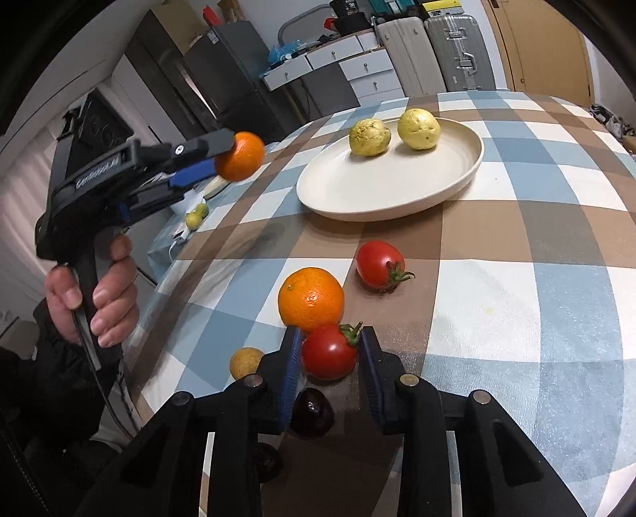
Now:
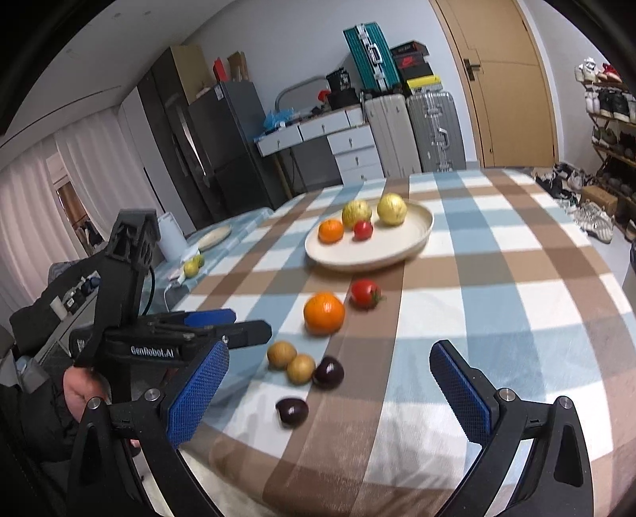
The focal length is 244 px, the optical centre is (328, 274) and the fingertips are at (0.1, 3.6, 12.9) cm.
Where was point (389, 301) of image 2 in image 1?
[418, 281]
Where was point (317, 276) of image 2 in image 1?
[313, 230]
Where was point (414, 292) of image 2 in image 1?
[459, 263]
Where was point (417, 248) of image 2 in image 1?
[462, 186]
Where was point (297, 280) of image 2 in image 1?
[287, 235]
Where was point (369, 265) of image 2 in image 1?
[388, 213]
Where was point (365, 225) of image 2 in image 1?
[382, 152]
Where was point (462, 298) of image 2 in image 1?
[536, 283]
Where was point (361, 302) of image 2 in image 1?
[371, 282]
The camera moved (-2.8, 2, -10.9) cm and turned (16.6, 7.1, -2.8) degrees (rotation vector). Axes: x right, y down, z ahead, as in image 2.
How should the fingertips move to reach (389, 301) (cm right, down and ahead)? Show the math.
Same point in image 1: (418, 281)
Lens distortion: small
Corrected for the turn = (418, 281) rotated by (-16.6, -7.1, 2.8) degrees = (386, 357)
Shift in y = 357 - 301 = 56 px
Pixels from centre = 357 - 274 = 83 px
Depth = (focal length × move down - pixels from centre × move ahead) / shift = (244 × 2 - 83 × (-10.9)) / 56 = (488 - (-904.7)) / 56 = 1392.7 / 56 = 24.9 cm
Right of the camera = (x - centre x) × depth / focal length = (389 - 328) × 24.9 / 244 = 6.2 cm
Down from the camera = (y - centre y) × depth / focal length = (301 - 274) × 24.9 / 244 = 2.8 cm
Offset = (right, down, depth) - fingertips = (6.2, 2.8, 24.9) - (0.1, 3.6, 12.9) = (6.1, -0.8, 12.0) cm
If I closed now, would that point be between the fingertips? no
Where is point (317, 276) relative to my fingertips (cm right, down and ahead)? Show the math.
Same point in image 1: (313, 230)
Lens distortion: small
Corrected for the turn = (313, 230) rotated by (-16.6, -7.1, 2.8) degrees = (283, 300)
Shift in x = 283 - 317 = -34 px
Pixels from centre = 283 - 328 = -45 px
Depth = (focal length × move right - pixels from centre × move ahead) / shift = (244 × (-2.8) - (-45) × (-10.9)) / (-34) = (-683.2 - 490.5) / (-34) = -1173.7 / (-34) = 34.5 cm
Right of the camera = (x - centre x) × depth / focal length = (317 - 328) × 34.5 / 244 = -1.6 cm
Down from the camera = (y - centre y) × depth / focal length = (276 - 274) × 34.5 / 244 = 0.3 cm
Offset = (right, down, depth) - fingertips = (-1.6, 0.3, 34.5) - (0.1, 3.6, 12.9) = (-1.7, -3.3, 21.6) cm
If I closed now, would that point be between the fingertips? no
